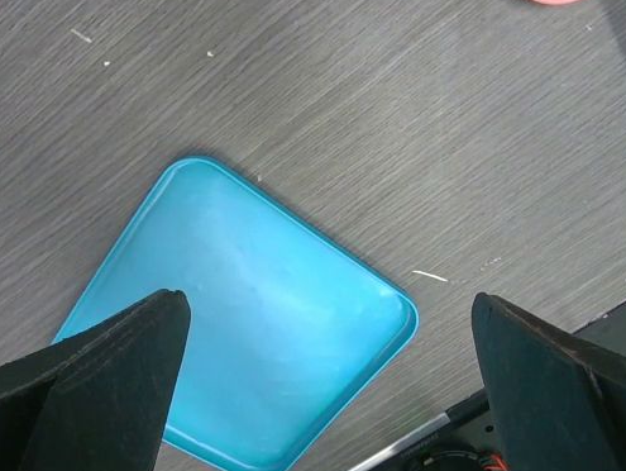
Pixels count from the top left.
Q: In three-dimensional space, how far apart are pixel 213,188 and pixel 534,308? Use centimeters.
A: 22.5 cm
Q: Looking at this photo, what's the depth of pixel 271,371? Use centimeters.
A: 34.3 cm
Q: how far away is pixel 290,182 from pixel 171,257
Use centimeters.
A: 8.8 cm
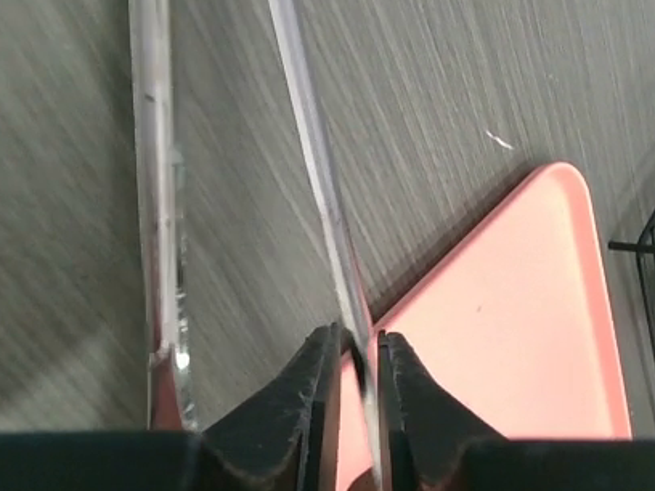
Q: In three-dimensional space, how far apart are pixel 411,39 and pixel 95,204? Use centimeters.
A: 13.2 cm
Q: Looking at this photo, what's the depth of pixel 602,135? Use centimeters.
A: 34.5 cm
Q: how far away is pixel 74,340 from pixel 389,304
Use centimeters.
A: 11.7 cm
